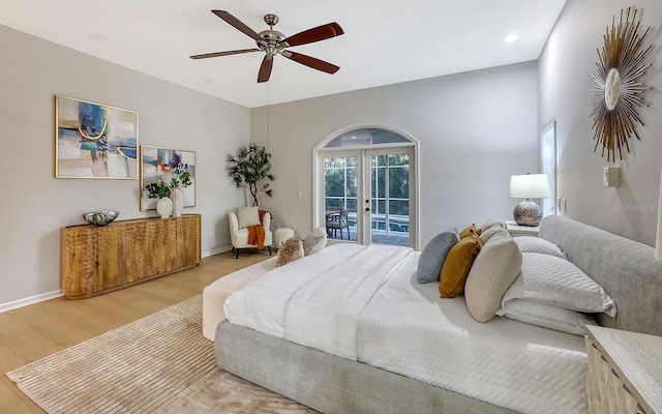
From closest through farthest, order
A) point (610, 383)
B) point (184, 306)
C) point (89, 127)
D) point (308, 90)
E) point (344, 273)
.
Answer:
point (610, 383) < point (344, 273) < point (184, 306) < point (89, 127) < point (308, 90)

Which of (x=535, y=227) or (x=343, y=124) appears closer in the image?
(x=535, y=227)

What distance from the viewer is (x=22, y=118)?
9.93 ft

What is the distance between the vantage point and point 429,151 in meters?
4.47

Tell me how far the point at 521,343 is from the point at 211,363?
1981mm

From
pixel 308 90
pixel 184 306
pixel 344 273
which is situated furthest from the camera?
pixel 308 90

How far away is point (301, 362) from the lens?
1543 mm

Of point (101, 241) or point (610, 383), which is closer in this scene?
point (610, 383)

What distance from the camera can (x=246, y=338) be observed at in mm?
1721

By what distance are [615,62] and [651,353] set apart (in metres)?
1.70

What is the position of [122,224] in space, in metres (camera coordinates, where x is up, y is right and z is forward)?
(-0.22, -2.75, 3.58)

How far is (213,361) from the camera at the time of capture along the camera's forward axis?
2.03 metres

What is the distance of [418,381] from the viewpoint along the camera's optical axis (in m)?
1.30

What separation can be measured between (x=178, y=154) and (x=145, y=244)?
5.42 feet

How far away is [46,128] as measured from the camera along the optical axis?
320 centimetres

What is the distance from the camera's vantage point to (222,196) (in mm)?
5535

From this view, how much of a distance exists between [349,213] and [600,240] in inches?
158

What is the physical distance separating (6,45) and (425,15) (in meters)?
4.44

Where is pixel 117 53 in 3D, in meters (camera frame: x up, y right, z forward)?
(1.99, -2.77, 3.52)

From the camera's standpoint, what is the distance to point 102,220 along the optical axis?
3379 mm

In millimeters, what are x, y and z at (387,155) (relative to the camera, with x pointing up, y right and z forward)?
(925, 1018, 4910)

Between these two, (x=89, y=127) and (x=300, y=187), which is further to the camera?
(x=300, y=187)

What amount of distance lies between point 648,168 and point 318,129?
15.2 ft
